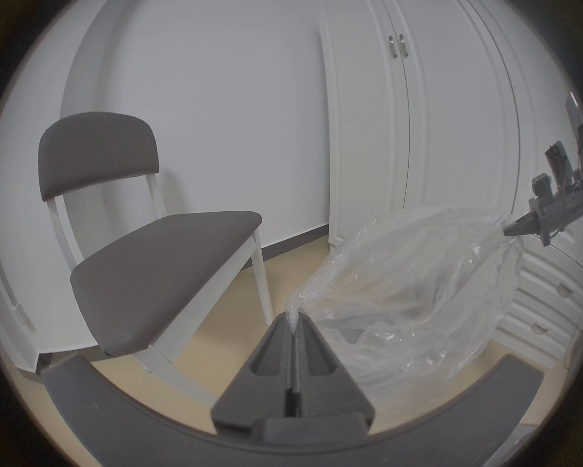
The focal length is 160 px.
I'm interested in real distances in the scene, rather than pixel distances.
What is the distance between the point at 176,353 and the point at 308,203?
3.328 feet

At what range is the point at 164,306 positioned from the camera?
0.121 meters

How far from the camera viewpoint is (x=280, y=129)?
0.759 metres

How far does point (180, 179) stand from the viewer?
0.572m

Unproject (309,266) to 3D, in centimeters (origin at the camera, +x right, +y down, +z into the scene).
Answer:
(10.8, 18.4, 90.3)

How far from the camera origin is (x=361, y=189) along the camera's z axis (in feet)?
2.220

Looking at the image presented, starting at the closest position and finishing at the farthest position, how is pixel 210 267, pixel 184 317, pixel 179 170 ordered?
pixel 184 317, pixel 210 267, pixel 179 170

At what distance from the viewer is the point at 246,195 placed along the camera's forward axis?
0.780m

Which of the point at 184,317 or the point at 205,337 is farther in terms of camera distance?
the point at 205,337

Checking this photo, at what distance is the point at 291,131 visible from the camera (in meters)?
0.800

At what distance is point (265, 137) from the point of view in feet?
2.410

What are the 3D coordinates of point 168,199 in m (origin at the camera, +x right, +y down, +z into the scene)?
(-0.532, -0.151, 0.565)

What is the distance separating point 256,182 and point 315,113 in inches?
23.62

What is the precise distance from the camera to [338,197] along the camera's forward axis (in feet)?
2.647

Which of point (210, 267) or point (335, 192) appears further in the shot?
point (335, 192)

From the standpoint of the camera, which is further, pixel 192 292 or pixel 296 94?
pixel 296 94

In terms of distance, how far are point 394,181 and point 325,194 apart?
0.600 metres

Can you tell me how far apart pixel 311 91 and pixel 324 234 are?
1020mm

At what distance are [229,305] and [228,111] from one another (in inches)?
35.34

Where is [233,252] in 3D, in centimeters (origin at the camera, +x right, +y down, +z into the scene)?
(-9.5, 3.0, 25.4)

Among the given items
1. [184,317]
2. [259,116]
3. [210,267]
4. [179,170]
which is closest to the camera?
[184,317]

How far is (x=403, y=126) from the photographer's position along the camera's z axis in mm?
432

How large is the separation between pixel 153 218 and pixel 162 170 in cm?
20.6
